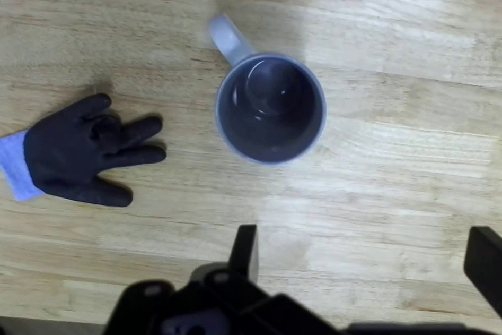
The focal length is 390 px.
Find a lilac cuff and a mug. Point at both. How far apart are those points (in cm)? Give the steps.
Lilac cuff: at (15, 164), depth ≈ 42.6 cm
Mug: at (270, 109), depth ≈ 40.1 cm
Offset across the image ≈ 28.5 cm
Depth offset = 42.6 − 40.1 = 2.5 cm
Total distance = √(offset across the image² + depth offset²) = √(28.5² + 2.5²) = 28.6 cm
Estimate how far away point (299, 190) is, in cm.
45.8
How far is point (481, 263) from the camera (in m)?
0.148
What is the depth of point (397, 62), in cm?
40.1
